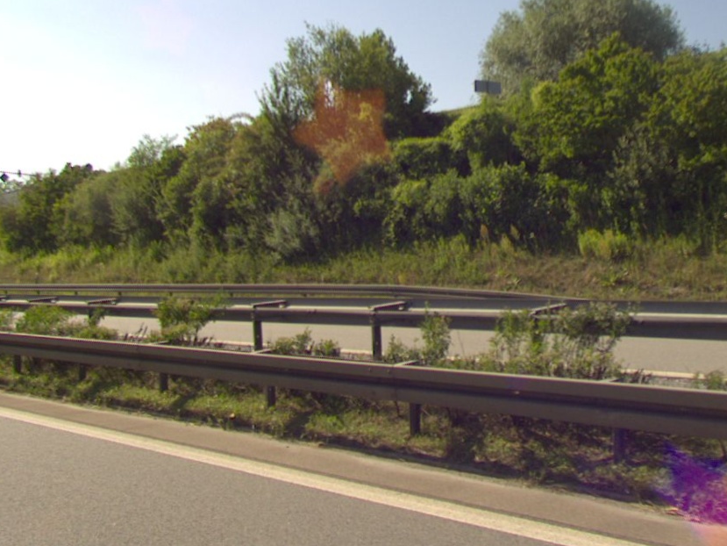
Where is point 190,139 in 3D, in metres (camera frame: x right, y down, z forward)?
(-8.79, -6.66, 45.38)

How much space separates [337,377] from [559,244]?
20.3 meters

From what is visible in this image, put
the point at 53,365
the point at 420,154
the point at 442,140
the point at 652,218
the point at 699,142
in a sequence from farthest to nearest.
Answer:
the point at 442,140 → the point at 420,154 → the point at 699,142 → the point at 652,218 → the point at 53,365

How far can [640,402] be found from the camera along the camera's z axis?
18.5ft

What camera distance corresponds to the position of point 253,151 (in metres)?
38.5

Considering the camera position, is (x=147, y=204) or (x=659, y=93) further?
(x=147, y=204)

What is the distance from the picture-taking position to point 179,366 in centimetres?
953

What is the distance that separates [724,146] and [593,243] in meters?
4.61

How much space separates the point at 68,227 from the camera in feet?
168

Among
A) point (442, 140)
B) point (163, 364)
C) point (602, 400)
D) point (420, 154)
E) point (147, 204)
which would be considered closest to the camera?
point (602, 400)

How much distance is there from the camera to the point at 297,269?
34.5 meters

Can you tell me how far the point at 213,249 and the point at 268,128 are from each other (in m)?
5.76

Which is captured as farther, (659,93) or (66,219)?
(66,219)

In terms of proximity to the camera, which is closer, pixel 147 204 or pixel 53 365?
pixel 53 365

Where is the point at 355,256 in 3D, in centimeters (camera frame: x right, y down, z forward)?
(-27, -60, 3289)

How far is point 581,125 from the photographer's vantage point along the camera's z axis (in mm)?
26889

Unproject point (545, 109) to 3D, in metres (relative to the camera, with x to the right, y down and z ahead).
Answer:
(5.85, -5.08, 27.62)

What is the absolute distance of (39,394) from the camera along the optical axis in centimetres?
1192

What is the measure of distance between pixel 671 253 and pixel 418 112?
14.9m

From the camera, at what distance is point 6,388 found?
12846 mm

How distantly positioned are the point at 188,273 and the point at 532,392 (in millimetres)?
34339

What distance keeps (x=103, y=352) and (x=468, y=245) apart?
20.3 metres

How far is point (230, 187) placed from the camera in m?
40.1
